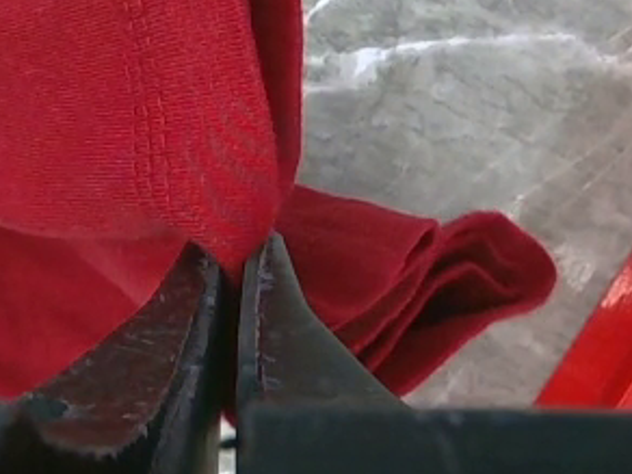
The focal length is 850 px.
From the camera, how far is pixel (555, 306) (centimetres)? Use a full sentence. The camera is separated from pixel (555, 306) by 33.7cm.
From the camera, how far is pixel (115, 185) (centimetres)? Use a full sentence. The camera is separated from pixel (115, 185) by 14.0cm.
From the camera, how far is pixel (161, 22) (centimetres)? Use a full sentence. The camera is separated from pixel (161, 22) by 13.0cm.
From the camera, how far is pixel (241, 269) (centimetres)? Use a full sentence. The camera is separated from pixel (241, 269) by 12.5cm.
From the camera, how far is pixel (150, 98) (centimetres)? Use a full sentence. The camera is separated from pixel (150, 98) by 13.4cm.
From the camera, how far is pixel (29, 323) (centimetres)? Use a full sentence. The camera is separated from pixel (29, 323) by 30.0cm.
